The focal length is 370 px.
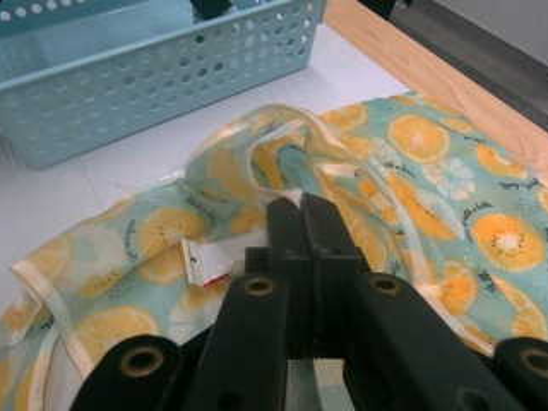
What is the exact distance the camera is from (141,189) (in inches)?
11.06

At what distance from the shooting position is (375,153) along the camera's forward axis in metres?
0.30

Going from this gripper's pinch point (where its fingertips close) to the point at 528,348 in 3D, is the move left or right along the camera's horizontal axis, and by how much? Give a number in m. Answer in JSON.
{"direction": "right", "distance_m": 0.034}

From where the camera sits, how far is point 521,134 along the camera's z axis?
0.37m

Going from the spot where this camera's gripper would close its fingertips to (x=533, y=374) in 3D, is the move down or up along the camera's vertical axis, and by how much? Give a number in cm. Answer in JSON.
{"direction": "down", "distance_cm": 1.8}

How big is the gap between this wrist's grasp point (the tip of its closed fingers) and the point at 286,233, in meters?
0.02

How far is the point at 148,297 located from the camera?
0.23 metres

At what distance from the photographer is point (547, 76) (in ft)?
4.60

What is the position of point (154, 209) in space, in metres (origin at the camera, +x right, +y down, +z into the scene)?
(-0.078, 0.003, 0.240)

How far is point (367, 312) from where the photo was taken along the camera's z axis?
0.07 m

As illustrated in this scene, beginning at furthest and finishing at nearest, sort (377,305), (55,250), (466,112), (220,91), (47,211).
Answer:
(466,112)
(220,91)
(47,211)
(55,250)
(377,305)

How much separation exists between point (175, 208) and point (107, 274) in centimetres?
5.9

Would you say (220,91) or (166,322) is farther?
(220,91)

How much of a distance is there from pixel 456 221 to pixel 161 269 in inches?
8.33

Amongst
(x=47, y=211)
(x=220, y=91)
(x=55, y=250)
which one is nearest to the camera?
(x=55, y=250)

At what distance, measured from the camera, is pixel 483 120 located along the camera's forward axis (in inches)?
14.84

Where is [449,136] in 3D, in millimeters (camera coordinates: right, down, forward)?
(150, -59, 321)

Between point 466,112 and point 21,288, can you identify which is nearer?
point 21,288

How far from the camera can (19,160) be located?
0.29 meters

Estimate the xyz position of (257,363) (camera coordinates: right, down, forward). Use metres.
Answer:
(-0.002, 0.023, 0.053)

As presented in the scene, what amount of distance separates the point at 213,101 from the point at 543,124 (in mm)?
1418

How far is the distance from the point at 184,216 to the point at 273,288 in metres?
0.18

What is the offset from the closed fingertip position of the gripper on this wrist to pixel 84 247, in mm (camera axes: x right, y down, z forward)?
(-118, 18, 104)

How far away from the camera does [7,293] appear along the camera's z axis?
0.23m

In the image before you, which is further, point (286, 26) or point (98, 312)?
point (286, 26)

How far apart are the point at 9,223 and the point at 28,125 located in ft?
0.23

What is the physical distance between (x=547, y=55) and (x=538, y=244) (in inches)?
59.07
